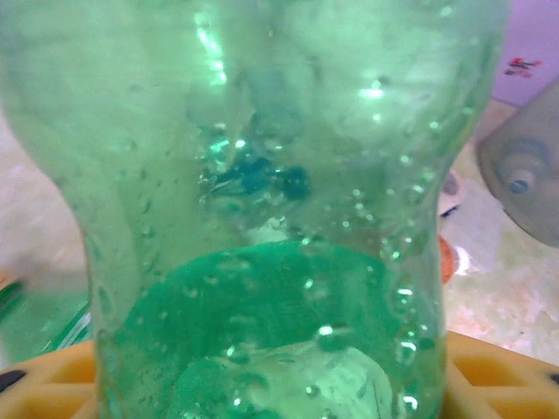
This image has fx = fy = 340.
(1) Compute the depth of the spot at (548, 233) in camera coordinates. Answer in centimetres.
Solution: Approximately 47.7 centimetres
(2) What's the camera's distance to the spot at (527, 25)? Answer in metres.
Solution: Approximately 0.576 metres
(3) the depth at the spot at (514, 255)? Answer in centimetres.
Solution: Approximately 45.5 centimetres
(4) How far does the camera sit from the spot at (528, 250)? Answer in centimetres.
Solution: Approximately 47.4 centimetres
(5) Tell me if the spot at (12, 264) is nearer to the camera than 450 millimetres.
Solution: Yes
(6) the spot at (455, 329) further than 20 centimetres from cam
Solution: Yes
